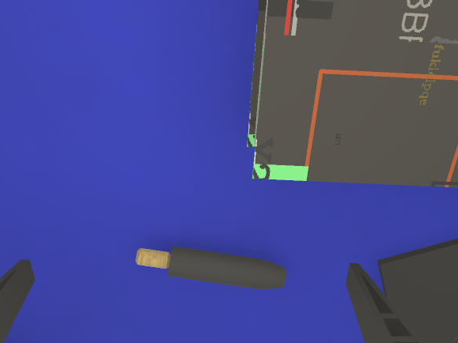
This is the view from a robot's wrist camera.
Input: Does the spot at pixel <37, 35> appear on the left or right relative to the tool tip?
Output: Left.
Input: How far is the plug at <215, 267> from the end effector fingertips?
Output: Around 8 millimetres.
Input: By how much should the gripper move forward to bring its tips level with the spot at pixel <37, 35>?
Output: Around 14 millimetres.
